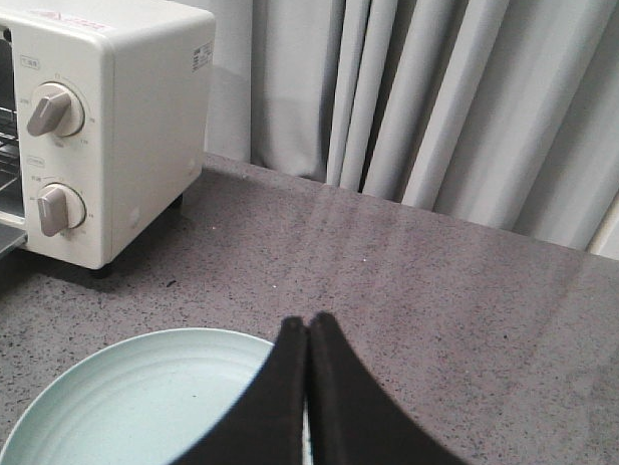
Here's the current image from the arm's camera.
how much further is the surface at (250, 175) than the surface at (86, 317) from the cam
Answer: 27 centimetres
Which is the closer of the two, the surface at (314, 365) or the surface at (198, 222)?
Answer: the surface at (314, 365)
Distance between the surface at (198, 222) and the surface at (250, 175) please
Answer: 15 centimetres
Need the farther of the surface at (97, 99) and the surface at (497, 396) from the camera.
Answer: the surface at (497, 396)
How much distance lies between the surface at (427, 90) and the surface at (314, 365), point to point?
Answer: 59 centimetres
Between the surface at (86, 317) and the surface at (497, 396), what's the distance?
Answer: 33 centimetres
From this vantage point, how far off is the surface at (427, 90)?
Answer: 63 centimetres
